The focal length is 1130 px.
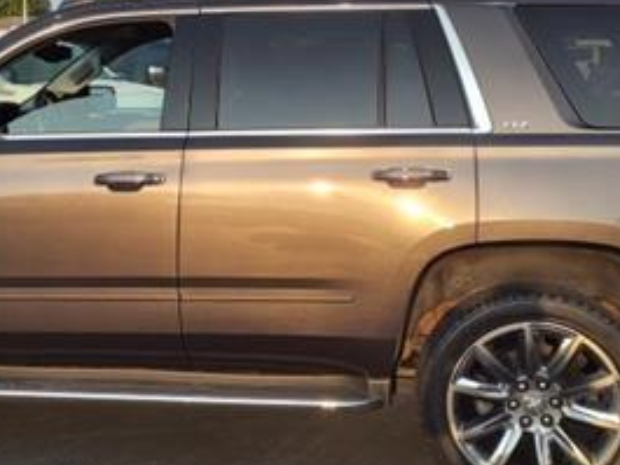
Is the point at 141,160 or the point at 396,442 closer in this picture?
the point at 141,160

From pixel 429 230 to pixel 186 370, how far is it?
108 centimetres

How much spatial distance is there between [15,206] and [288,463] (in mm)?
1525

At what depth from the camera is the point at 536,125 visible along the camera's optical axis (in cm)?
423

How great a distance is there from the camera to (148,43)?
4.51m

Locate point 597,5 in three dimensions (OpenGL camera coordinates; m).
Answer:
(1.09, 0.86, -4.34)

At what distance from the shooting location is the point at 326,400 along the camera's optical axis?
13.9 feet

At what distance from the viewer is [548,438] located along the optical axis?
14.2ft

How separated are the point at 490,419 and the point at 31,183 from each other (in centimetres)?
193

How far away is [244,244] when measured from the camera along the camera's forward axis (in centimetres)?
420

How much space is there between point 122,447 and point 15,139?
4.59ft

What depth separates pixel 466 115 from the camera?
13.9 feet

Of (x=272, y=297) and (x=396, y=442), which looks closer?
(x=272, y=297)

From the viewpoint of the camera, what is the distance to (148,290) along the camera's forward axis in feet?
14.0

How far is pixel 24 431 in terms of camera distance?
4.99 metres

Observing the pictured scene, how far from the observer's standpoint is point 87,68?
15.3ft

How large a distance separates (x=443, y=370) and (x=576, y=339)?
49 centimetres

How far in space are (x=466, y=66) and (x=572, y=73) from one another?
39cm

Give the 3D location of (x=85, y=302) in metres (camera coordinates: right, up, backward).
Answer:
(-0.86, -0.27, -4.29)

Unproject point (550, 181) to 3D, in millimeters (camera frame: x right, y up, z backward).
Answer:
(860, 191, -4162)
